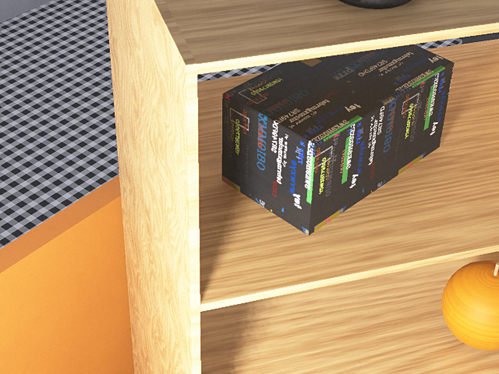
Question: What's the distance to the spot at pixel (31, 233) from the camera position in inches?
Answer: Approximately 28.0 in

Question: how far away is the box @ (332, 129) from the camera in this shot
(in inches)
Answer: Approximately 21.3 in

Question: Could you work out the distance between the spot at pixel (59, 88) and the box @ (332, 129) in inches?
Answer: Approximately 82.2 in

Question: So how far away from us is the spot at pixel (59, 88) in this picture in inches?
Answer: Approximately 100.1 in

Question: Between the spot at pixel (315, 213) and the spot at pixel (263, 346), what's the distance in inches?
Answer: Approximately 6.9 in

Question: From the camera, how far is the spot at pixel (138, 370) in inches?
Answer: Approximately 32.7 in

